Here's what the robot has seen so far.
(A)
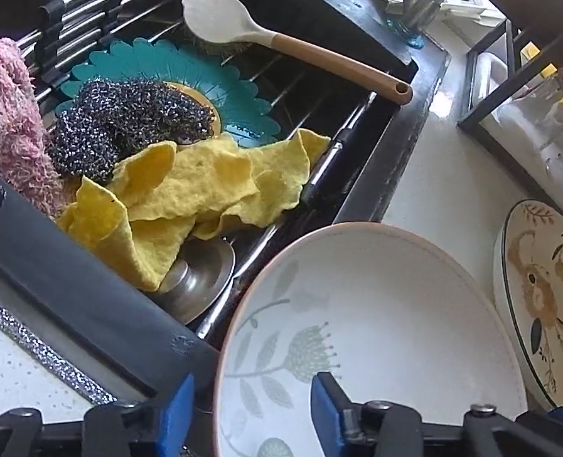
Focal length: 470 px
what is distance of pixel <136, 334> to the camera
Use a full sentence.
Looking through the camera, pixel <136, 334> is about 7 inches away.

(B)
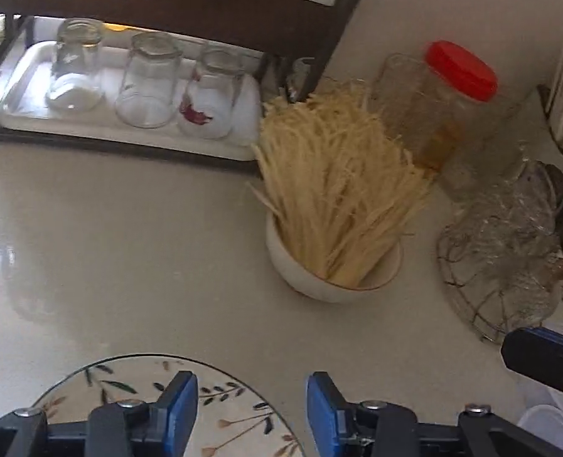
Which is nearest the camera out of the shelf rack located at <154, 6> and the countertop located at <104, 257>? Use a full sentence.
Comparing how far the shelf rack located at <154, 6> and the countertop located at <104, 257> are from the camera, the nearer is the countertop.

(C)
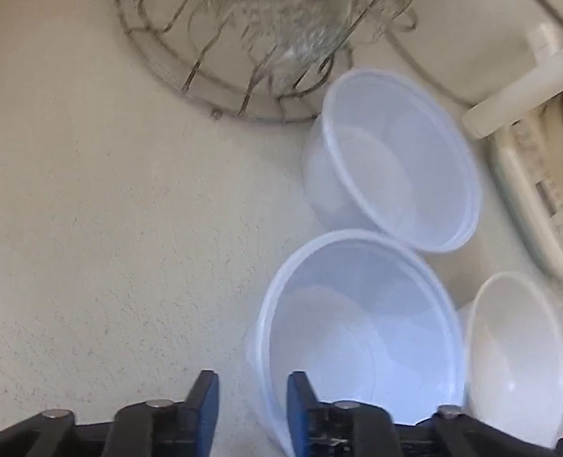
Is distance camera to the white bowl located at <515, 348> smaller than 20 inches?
Yep.

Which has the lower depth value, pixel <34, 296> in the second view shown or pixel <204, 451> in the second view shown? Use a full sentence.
Of pixel <34, 296> in the second view shown and pixel <204, 451> in the second view shown, the lower depth value goes to pixel <204, 451> in the second view shown.

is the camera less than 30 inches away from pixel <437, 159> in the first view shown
Yep.

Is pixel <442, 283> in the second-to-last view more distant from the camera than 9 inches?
Yep.

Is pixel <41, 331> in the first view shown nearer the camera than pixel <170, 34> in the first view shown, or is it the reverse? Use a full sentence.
In the depth comparison of pixel <41, 331> in the first view shown and pixel <170, 34> in the first view shown, the closer one is pixel <41, 331> in the first view shown.

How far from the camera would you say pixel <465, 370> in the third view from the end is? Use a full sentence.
The camera is separated from pixel <465, 370> in the third view from the end by 10 inches.

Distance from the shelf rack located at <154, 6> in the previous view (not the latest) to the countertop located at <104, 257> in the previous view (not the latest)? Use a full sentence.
From the countertop located at <104, 257> in the previous view (not the latest) to the shelf rack located at <154, 6> in the previous view (not the latest) it is 10 inches.

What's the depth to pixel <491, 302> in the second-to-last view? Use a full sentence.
The camera is separated from pixel <491, 302> in the second-to-last view by 18 inches.

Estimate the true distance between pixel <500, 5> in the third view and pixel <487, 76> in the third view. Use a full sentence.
Pixel <500, 5> in the third view and pixel <487, 76> in the third view are 3 inches apart.

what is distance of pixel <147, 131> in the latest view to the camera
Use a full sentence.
Along the camera's viewing axis, pixel <147, 131> in the latest view is 9 inches out.

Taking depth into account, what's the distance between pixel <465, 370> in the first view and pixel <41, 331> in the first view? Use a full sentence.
In the real scene, pixel <465, 370> in the first view and pixel <41, 331> in the first view are separated by 9 inches, point to point.

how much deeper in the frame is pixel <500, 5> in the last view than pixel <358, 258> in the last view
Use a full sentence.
The depth gap between pixel <358, 258> in the last view and the farther pixel <500, 5> in the last view is 3 inches.

